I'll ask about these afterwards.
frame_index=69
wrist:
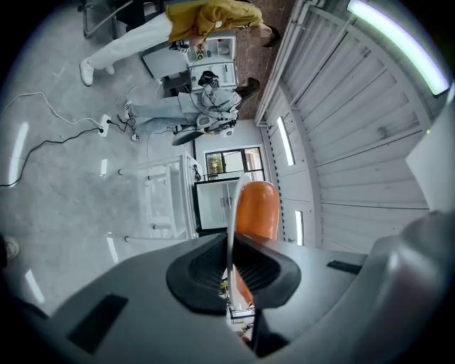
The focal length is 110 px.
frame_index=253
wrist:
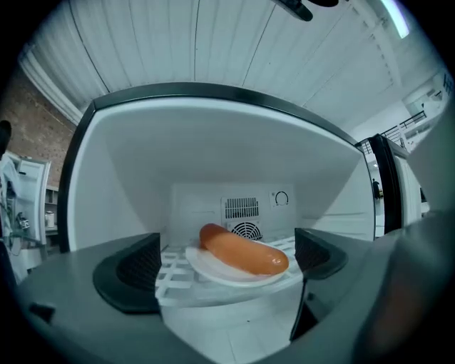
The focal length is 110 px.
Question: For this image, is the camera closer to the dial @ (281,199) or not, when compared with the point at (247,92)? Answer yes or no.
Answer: no

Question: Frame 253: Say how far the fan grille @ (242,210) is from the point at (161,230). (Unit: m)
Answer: about 0.18 m

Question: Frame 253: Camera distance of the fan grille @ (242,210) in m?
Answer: about 0.26 m

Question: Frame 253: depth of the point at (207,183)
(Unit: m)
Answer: about 0.25 m

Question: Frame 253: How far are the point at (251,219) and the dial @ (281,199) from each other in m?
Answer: about 0.11 m

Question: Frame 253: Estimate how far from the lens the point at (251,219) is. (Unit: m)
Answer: about 0.26 m

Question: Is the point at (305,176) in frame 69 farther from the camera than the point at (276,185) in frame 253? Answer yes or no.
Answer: yes

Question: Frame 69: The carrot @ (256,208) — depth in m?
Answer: about 0.11 m

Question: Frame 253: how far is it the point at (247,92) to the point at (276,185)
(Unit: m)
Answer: about 0.26 m

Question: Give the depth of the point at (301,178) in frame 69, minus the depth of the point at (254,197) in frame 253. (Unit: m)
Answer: 2.06 m

